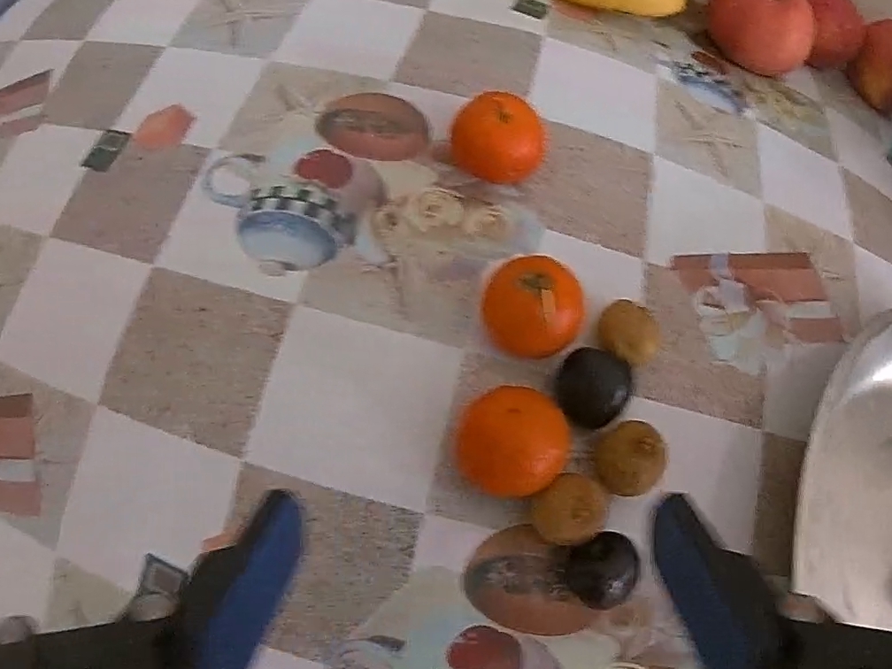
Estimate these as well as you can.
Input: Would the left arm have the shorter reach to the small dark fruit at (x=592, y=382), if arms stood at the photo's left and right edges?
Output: no
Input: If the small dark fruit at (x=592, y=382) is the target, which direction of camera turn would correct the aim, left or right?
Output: right
